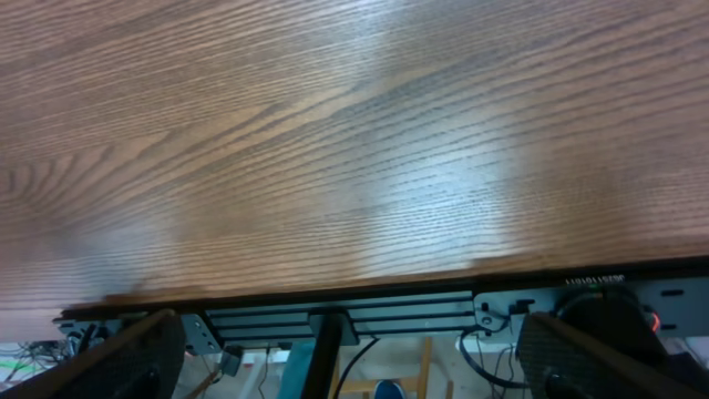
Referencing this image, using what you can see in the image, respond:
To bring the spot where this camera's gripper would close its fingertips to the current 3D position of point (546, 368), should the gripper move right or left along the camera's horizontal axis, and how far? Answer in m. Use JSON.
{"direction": "right", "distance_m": 0.046}

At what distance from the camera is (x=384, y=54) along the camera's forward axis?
0.866 feet

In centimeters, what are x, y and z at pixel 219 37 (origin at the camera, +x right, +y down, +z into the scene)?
(-10.2, -12.5, 27.8)

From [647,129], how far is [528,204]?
0.10 metres

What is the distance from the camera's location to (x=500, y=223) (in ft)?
1.04

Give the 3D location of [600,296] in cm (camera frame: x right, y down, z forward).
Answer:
(20.0, 7.9, 28.6)

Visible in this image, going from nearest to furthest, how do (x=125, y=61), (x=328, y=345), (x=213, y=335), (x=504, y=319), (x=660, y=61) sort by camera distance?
(x=660, y=61)
(x=125, y=61)
(x=504, y=319)
(x=328, y=345)
(x=213, y=335)

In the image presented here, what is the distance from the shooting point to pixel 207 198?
1.179 ft

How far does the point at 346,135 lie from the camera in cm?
30.1

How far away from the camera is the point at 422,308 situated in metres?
0.36

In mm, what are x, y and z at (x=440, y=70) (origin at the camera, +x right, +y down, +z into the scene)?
(65, -94, 263)

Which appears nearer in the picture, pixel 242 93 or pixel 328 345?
pixel 242 93

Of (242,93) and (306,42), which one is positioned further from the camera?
(242,93)

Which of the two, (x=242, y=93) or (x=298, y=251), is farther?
(x=298, y=251)

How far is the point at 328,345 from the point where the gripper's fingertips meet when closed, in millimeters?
295

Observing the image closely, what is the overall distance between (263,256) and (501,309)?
0.25 meters

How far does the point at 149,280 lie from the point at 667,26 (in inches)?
21.34

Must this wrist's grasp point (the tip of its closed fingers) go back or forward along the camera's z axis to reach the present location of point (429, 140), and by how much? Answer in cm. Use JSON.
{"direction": "forward", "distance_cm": 19.6}

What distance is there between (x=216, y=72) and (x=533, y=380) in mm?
296

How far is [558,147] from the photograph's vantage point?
276 mm

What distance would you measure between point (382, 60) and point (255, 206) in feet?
0.60

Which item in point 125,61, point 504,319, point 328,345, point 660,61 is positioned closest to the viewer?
point 660,61

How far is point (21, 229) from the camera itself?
1.420ft

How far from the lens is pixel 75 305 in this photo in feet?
1.62

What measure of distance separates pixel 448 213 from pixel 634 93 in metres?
0.16

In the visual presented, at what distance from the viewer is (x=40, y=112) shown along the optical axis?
34.1 cm

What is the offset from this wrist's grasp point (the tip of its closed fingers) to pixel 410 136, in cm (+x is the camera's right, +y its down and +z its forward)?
(4.8, -8.4, 19.7)
